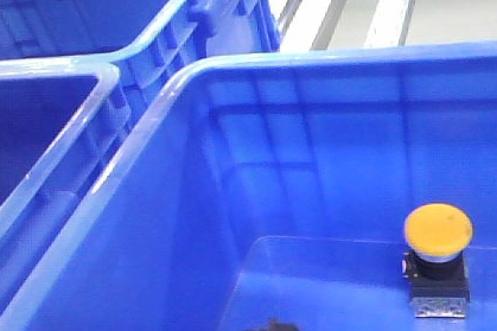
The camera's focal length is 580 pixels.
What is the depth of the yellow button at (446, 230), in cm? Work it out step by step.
True size ≈ 3.7 cm
Opposite edges: (405, 230), (472, 230)
Apparent size = 472 - 405 = 67 px
Depth = focal length × true size / apparent size = 580 × 3.7 / 67 = 32.0 cm
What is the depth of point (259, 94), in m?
0.365
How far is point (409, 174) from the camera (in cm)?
37.6
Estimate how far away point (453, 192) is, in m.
0.376
